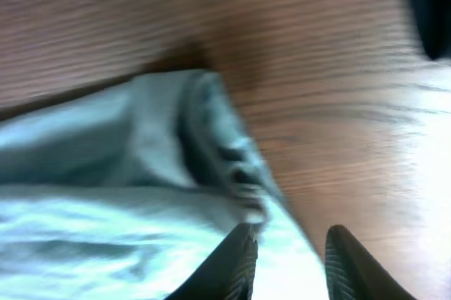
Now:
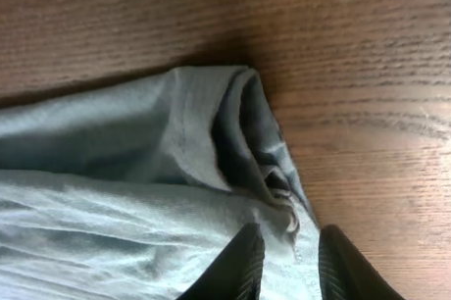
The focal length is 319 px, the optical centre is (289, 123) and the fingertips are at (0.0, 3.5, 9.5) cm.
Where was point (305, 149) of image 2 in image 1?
[270, 143]
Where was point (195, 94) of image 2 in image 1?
[155, 99]
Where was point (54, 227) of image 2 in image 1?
[34, 239]
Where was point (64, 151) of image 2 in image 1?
[40, 162]
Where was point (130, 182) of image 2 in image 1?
[106, 187]
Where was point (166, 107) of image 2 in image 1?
[131, 113]
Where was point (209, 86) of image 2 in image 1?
[170, 90]
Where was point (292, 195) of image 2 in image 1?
[259, 188]
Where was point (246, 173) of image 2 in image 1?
[209, 169]
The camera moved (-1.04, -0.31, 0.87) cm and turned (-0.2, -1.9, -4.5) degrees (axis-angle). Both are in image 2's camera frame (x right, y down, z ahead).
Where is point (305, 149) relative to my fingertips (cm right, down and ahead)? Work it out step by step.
Match in image 1: (270, 143)
Lens distortion: small
With the camera's turn undone = (270, 143) rotated by (0.2, 1.9, 4.5) degrees = (279, 141)
Disparity in x = 279 − 305 = -26 px
Pixels from centre = 279 − 289 = -10 px
Depth = (focal length × move right − pixels from centre × move ahead) ÷ disparity = (319 × (-1.04) − (-10) × 0.87) ÷ (-26) = (-331.76 − (-8.7)) ÷ (-26) = -323.06 ÷ (-26) = 12.4 cm
Right of the camera = (x − centre x) × depth ÷ focal length = (305 − 289) × 12.4 ÷ 319 = 0.6 cm
Down from the camera = (y − centre y) × depth ÷ focal length = (149 − 123) × 12.4 ÷ 319 = 1.0 cm
From the fingertips = (right, down, depth) − fingertips = (0.6, 1.0, 12.4) − (0.0, 3.5, 9.5) = (0.6, -2.5, 2.9) cm
Between the fingers? no
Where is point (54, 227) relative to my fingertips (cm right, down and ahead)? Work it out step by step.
Match in image 1: (34, 239)
Lens distortion: small, but the shift is too small to rely on once the turn is undone
Depth ≈ 16.0 cm
Right of the camera = (x − centre x) × depth ÷ focal length = (54 − 289) × 16.0 ÷ 319 = -11.8 cm
Down from the camera = (y − centre y) × depth ÷ focal length = (227 − 123) × 16.0 ÷ 319 = 5.2 cm
From the fingertips = (right, down, depth) − fingertips = (-11.8, 5.2, 16.0) − (0.0, 3.5, 9.5) = (-11.8, 1.7, 6.5) cm
Between the fingers? no
